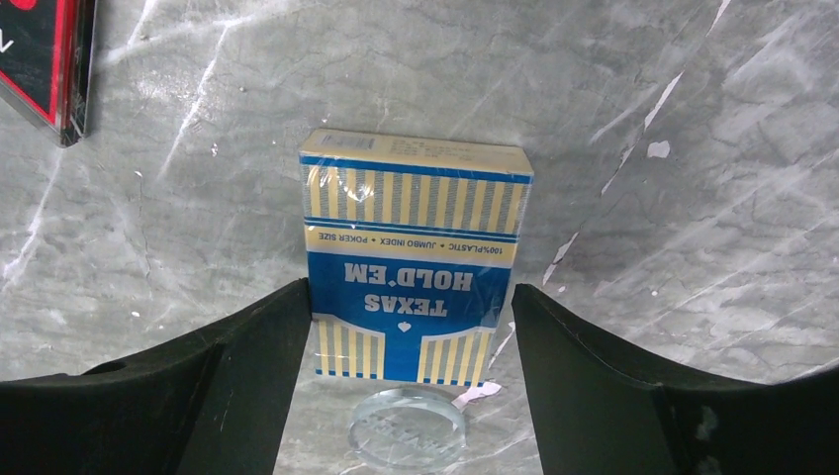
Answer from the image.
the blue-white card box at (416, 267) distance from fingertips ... 0.8 inches
